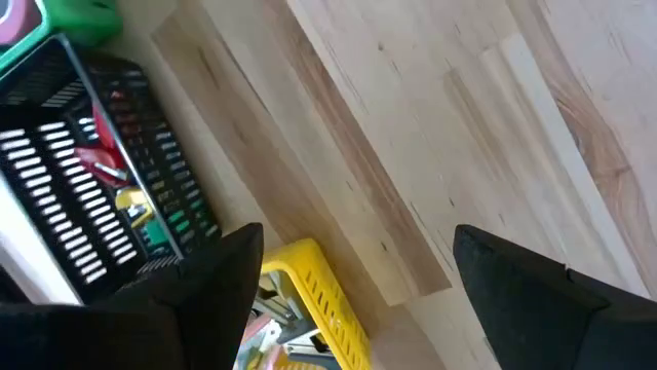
The gap from the gripper tips to the yellow bin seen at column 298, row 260 is around 2.9 in.
